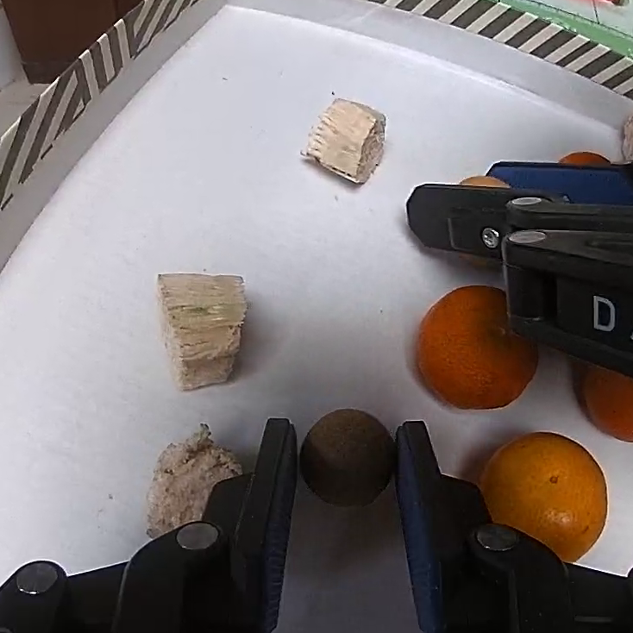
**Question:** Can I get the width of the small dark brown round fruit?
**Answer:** 0.021 metres

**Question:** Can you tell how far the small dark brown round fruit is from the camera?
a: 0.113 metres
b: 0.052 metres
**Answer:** a

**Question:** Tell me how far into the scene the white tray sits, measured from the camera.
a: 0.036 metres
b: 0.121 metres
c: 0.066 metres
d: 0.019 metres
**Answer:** b

